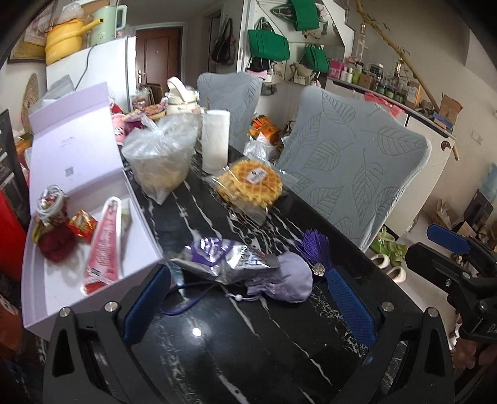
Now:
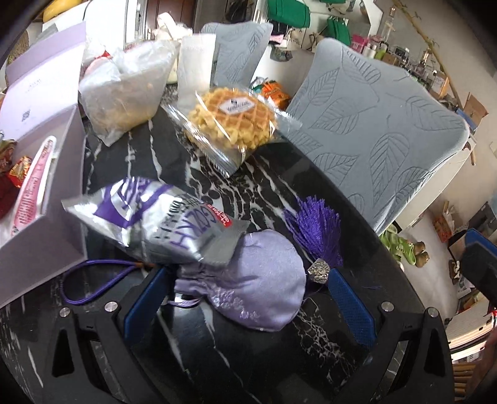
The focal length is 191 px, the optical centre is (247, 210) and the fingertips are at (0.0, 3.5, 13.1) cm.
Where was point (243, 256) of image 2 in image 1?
[281, 266]
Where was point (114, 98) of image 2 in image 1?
[162, 168]
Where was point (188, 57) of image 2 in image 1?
[211, 131]
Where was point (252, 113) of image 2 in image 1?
[266, 180]
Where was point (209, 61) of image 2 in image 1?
[227, 133]
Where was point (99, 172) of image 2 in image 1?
[160, 225]
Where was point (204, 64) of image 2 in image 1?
[224, 136]
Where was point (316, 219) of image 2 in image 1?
[313, 242]
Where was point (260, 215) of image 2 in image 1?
[281, 245]
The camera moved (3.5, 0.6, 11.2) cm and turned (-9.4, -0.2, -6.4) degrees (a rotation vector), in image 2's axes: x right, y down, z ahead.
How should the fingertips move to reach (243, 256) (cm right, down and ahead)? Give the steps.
Same point in image 1: (281, 266)
Lens distortion: too large to triangulate
Estimated depth: about 9.9 cm
Right of the camera = (x - centre x) * depth / focal length = (243 - 247) * 9.9 / 191 = -0.2 cm
Down from the camera = (y - centre y) * depth / focal length = (256 - 210) * 9.9 / 191 = 2.4 cm
Offset = (right, down, depth) - fingertips = (-0.2, 2.4, 9.9) - (0.0, 3.5, 13.1) = (-0.2, -1.1, -3.2) cm
Between the fingers? no
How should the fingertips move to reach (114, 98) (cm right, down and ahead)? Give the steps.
Same point in image 1: (162, 168)
Lens distortion: too large to triangulate
Estimated depth: about 16.1 cm
Right of the camera: about -16.4 cm
Down from the camera: about -13.7 cm
Offset = (right, down, depth) - fingertips = (-16.4, -13.7, 16.1) - (0.0, 3.5, 13.1) = (-16.4, -17.2, 3.0) cm
Between the fingers? no
